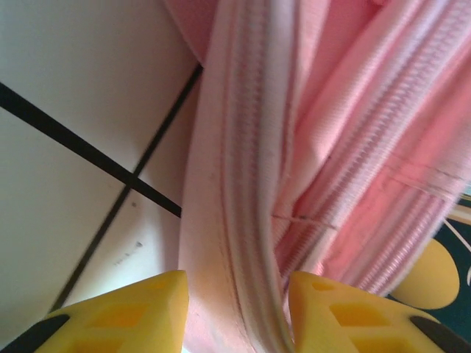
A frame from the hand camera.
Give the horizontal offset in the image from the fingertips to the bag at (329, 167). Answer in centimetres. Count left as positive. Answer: -3.2
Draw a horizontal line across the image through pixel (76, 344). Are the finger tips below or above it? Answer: above
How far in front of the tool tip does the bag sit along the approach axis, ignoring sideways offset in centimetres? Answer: 2.5
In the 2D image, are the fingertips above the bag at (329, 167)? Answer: no
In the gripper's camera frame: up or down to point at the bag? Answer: up
